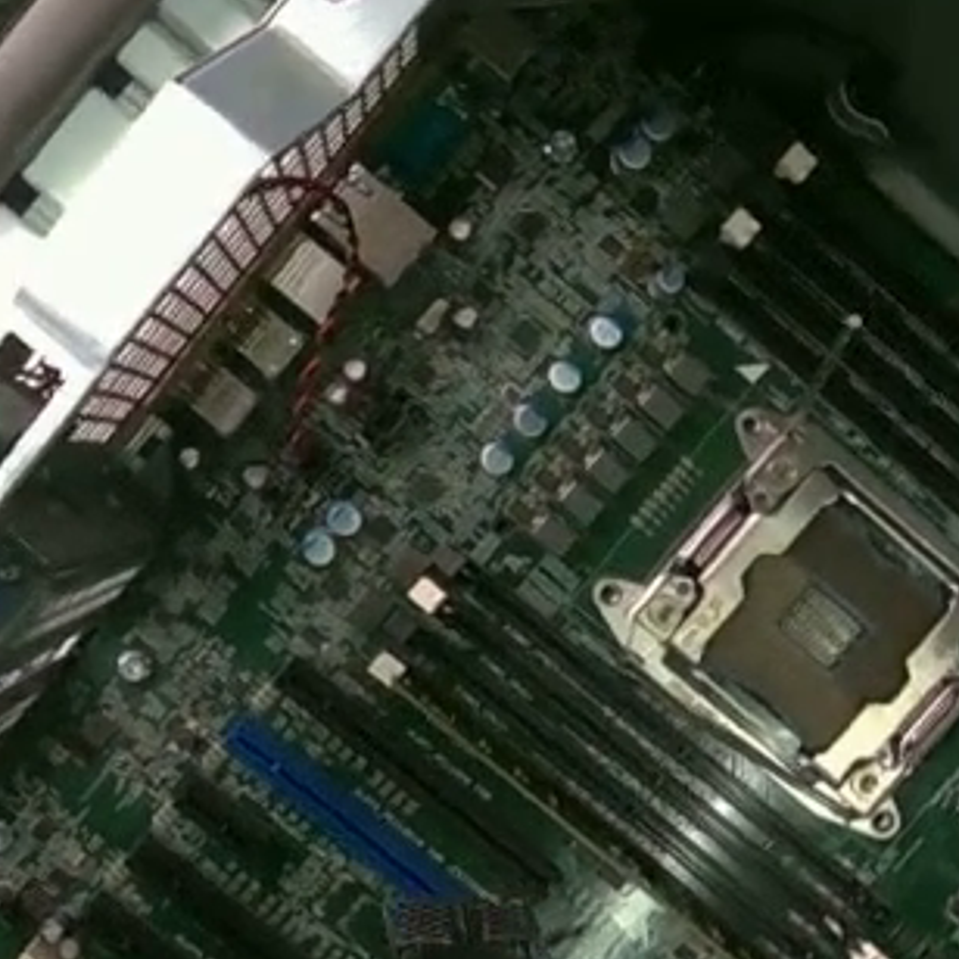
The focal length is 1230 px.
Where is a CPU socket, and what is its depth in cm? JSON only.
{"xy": [814, 618], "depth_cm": 31.7}
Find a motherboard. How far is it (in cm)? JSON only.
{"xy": [661, 571], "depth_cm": 31.4}
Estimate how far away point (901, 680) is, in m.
0.316
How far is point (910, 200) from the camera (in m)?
0.309
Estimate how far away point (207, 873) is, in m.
0.325
